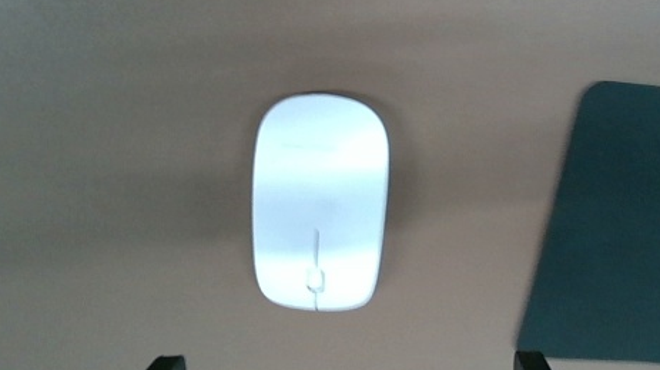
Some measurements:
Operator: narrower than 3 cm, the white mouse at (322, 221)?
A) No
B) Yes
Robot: A
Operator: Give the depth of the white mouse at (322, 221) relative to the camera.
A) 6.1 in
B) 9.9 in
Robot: B
